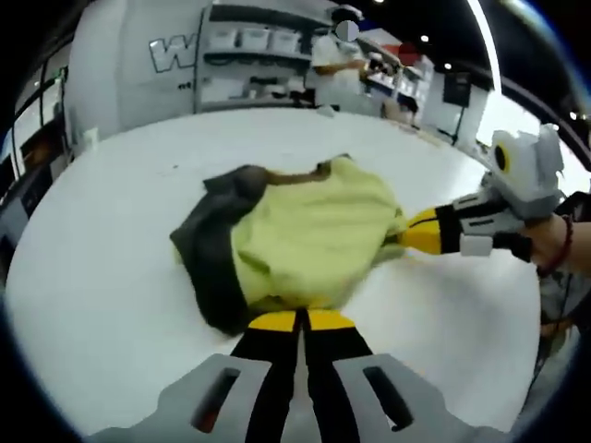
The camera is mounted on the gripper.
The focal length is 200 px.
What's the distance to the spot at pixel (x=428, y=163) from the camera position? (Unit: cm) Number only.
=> 50.0
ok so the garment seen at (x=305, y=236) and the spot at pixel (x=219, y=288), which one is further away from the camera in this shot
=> garment seen at (x=305, y=236)
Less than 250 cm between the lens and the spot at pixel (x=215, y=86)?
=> Yes.
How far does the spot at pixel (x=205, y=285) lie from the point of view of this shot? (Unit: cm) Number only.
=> 10.2
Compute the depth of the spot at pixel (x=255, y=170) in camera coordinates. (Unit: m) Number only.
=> 0.227
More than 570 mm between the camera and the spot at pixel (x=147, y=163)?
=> No.
